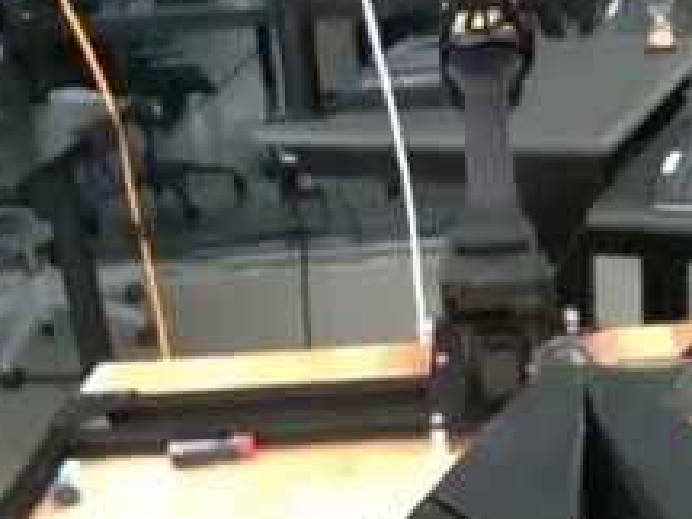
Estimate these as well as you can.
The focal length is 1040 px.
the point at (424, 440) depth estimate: 0.83 meters
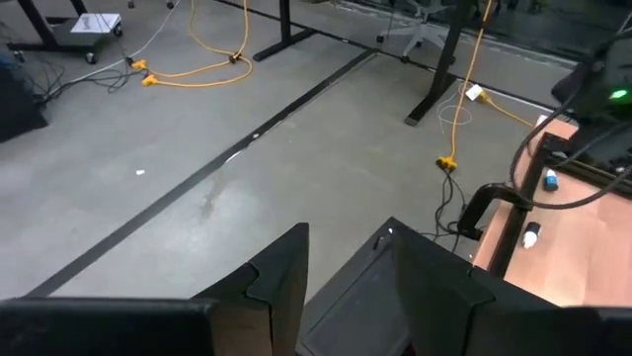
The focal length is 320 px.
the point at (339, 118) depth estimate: 2.09 meters
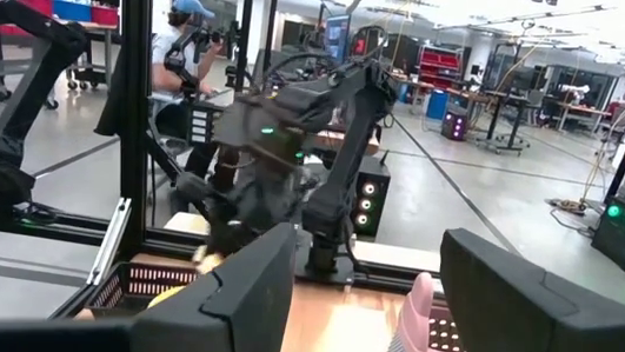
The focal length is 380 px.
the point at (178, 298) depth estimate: 0.07 meters
